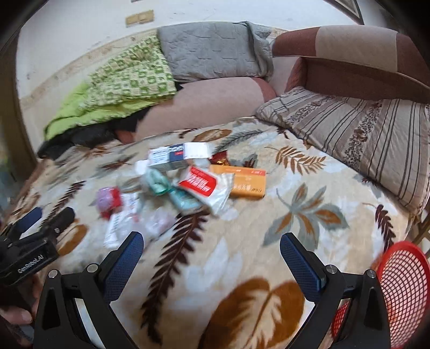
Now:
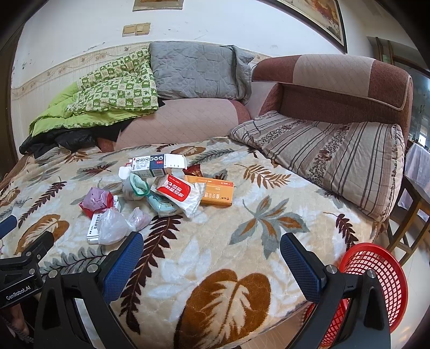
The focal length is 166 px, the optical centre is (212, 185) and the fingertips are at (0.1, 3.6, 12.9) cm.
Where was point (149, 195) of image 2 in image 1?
[170, 190]
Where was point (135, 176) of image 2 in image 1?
[152, 171]
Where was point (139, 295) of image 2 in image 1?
[160, 307]
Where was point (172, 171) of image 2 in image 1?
[194, 161]
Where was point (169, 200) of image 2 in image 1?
[193, 196]
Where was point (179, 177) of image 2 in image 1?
[203, 167]
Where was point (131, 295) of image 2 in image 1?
[152, 308]
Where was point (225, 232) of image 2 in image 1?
[258, 231]
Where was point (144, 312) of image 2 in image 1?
[166, 326]
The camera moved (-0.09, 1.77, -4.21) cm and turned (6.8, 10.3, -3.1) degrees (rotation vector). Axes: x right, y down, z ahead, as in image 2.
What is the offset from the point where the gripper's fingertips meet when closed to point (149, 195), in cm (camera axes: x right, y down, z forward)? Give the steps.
Same point in image 1: (170, 190)
Lens distortion: too large to triangulate
Depth by eye ~ 31.6 cm
Right of the camera ~ -12.7 cm
Down from the camera ~ 1.9 cm
From the fingertips = (right, down, depth) - fingertips = (-12.7, 1.9, 31.6) - (0.1, 3.6, 12.9) = (-12.8, -1.7, 18.7) cm
Between the fingers? no
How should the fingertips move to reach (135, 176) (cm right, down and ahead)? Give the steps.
Same point in image 1: (152, 171)
Lens distortion: too large to triangulate
Depth by eye ~ 29.2 cm
Right of the camera ~ -14.7 cm
Down from the camera ~ -1.7 cm
From the fingertips = (right, down, depth) - fingertips = (-14.7, -1.7, 29.2) - (0.1, 3.6, 12.9) = (-14.8, -5.3, 16.3) cm
Between the fingers? no
